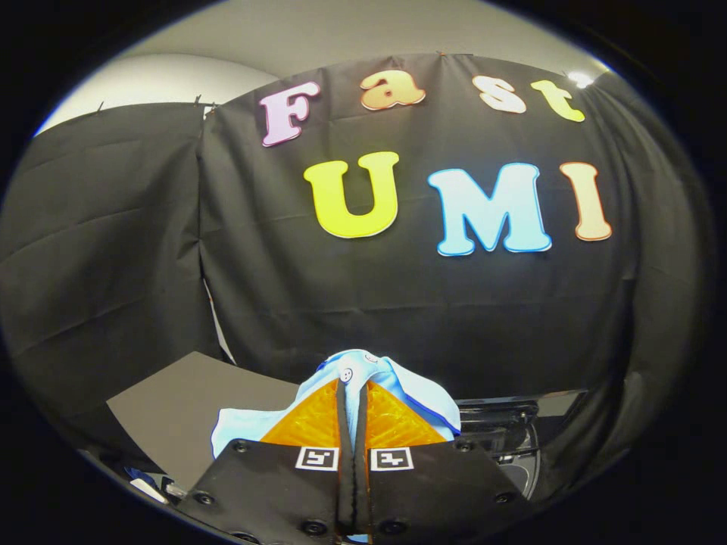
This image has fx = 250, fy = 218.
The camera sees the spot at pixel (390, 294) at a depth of 80 cm.
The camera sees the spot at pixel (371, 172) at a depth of 74 cm.
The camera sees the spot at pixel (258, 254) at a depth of 86 cm.
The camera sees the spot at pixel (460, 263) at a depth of 70 cm.
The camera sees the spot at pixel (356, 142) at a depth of 73 cm.
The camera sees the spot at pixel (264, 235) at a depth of 85 cm.
